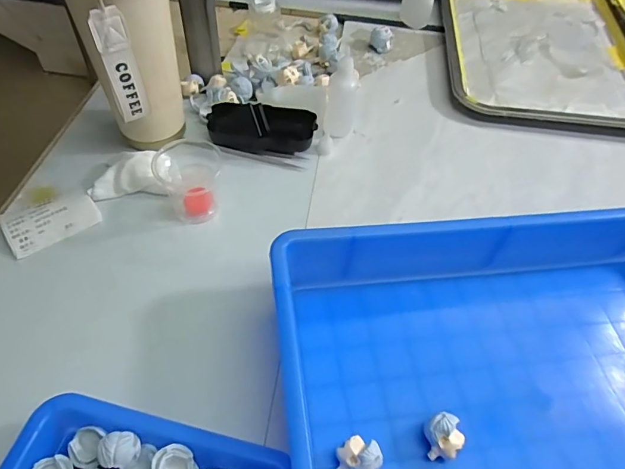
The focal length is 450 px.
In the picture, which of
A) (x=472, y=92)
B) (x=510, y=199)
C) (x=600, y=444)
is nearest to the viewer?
(x=600, y=444)

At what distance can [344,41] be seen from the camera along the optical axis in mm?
607

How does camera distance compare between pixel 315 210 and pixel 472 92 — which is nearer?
pixel 315 210

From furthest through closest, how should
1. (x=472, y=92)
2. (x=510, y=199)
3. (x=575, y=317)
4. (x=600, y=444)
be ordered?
(x=472, y=92) > (x=510, y=199) > (x=575, y=317) > (x=600, y=444)

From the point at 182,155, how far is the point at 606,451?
1.359 ft

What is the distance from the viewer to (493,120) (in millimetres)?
507

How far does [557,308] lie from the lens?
372 mm

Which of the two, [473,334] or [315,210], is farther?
[315,210]

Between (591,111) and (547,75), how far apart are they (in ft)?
0.268

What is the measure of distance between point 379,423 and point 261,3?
499 mm

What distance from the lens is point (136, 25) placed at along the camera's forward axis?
35.4 cm

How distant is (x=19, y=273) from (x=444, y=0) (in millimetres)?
658

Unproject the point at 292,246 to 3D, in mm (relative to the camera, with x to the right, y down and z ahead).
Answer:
(-15, 9, 323)

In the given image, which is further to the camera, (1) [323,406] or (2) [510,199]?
(2) [510,199]

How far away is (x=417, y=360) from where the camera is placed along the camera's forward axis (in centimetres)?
33.5

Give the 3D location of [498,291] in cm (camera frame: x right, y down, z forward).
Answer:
(15.6, 4.8, 38.1)

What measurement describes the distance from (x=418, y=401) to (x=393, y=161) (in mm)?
253

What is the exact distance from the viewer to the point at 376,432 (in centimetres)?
30.3

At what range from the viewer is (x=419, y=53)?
0.605 m

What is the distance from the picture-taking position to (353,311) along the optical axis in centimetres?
35.4

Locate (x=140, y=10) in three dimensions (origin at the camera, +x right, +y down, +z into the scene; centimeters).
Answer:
(-13.7, -17.9, 35.1)

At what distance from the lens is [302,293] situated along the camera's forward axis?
1.183 feet

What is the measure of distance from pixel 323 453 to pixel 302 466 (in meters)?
0.016
